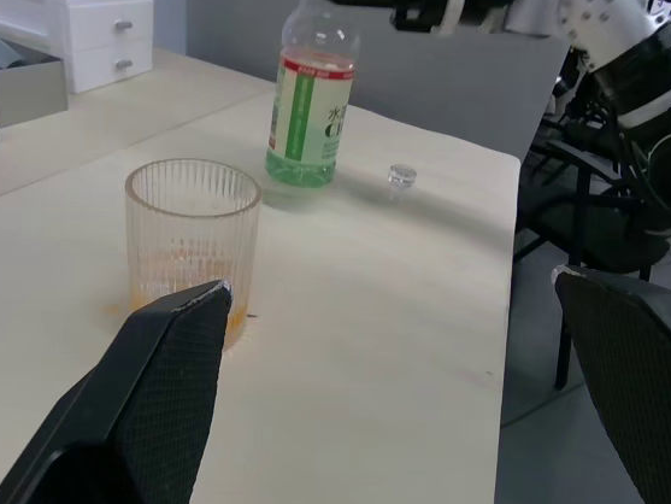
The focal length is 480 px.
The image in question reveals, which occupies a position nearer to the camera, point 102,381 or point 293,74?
point 102,381

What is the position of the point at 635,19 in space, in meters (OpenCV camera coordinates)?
(0.210, -0.162, 0.322)

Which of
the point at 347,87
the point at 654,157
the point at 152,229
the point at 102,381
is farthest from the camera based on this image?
the point at 347,87

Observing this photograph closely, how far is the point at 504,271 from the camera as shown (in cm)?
41.6

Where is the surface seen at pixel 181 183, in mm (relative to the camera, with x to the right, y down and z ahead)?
(-89, -39, 274)

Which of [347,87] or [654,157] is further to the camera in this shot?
[347,87]

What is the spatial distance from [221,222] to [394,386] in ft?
0.466

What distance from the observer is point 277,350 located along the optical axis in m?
0.293

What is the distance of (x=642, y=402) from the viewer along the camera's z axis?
7.2cm

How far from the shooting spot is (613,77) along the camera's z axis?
34.1cm

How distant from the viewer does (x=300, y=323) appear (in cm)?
31.6

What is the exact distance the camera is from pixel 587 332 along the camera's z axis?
8.9 cm

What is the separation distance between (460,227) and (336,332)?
0.214 metres

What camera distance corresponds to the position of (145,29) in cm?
63.4

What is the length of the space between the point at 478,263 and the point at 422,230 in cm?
6.2

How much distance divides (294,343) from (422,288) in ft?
0.403

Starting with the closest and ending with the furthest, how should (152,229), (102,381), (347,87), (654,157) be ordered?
(102,381), (152,229), (654,157), (347,87)

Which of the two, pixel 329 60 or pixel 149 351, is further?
pixel 329 60

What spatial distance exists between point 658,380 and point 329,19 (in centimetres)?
37.5

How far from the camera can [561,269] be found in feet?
0.332

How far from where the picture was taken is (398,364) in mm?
303

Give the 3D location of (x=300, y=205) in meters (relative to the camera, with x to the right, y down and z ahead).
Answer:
(-0.033, -0.043, 0.439)

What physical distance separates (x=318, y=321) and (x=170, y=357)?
0.253 meters
